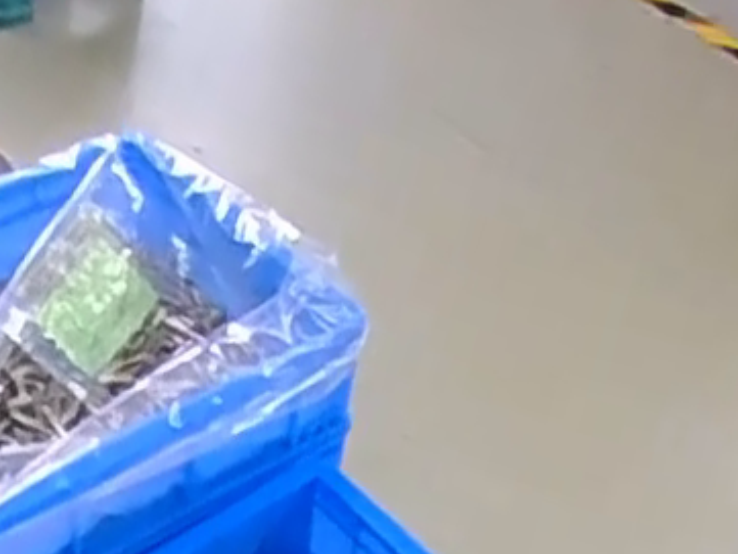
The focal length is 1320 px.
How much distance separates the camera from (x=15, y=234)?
1.010 m

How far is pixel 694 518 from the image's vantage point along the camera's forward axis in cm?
130.3

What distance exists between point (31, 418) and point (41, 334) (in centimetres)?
6.1

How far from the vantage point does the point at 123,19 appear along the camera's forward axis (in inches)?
68.36

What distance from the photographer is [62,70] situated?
1695 mm

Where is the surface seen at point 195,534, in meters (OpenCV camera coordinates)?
(-0.122, 0.180, 0.911)

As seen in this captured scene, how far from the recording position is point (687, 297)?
1557mm

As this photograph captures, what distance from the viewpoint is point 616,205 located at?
1.616m

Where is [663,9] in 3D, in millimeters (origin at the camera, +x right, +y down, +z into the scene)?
(405, -367, 1835)

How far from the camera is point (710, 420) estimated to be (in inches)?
54.10

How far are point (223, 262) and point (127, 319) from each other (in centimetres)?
8.3

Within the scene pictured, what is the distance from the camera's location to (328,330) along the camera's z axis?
90.2 cm

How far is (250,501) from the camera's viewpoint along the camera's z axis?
94.0 centimetres

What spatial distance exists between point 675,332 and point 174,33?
0.776 m

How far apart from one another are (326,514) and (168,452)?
163 mm

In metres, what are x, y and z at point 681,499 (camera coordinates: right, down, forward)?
(0.316, 0.226, 1.318)
